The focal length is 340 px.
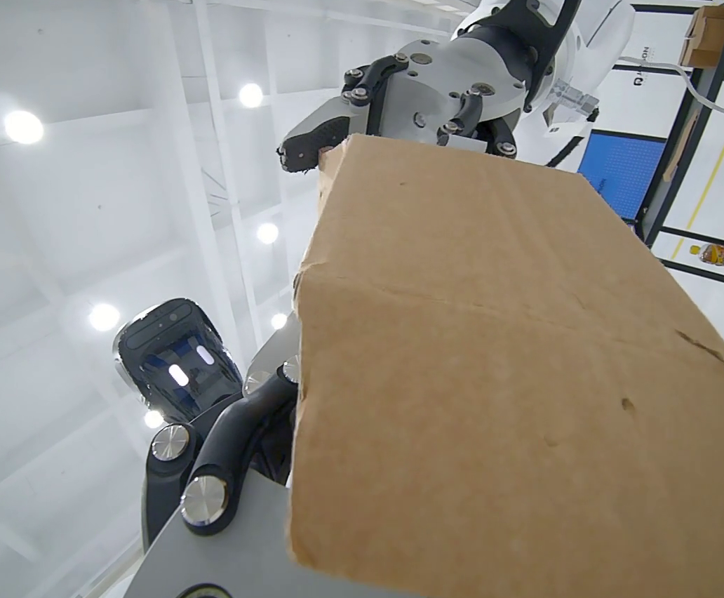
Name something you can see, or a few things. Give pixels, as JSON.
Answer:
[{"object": "carton", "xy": [490, 366]}]

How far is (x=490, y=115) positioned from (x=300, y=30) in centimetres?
495.8

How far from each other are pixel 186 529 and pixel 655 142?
4.086m

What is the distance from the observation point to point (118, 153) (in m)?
3.125

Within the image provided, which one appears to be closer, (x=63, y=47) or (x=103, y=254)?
(x=63, y=47)

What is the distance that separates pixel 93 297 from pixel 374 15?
200.83 inches

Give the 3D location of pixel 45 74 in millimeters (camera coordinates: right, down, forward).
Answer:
(-2829, -1991, 2544)

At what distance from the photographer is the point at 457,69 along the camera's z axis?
169 mm

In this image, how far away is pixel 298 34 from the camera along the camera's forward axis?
3.830 m

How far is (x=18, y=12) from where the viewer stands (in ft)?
7.407

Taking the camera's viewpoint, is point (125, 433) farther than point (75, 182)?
Yes

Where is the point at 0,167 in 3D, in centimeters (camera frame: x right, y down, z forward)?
(-322.4, -115.5, 257.2)

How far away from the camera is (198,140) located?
137.42 inches

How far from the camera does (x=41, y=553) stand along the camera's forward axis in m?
3.638

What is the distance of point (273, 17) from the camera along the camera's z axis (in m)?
3.581

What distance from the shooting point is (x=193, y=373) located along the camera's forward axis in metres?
0.542

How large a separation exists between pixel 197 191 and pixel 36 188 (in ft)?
4.646
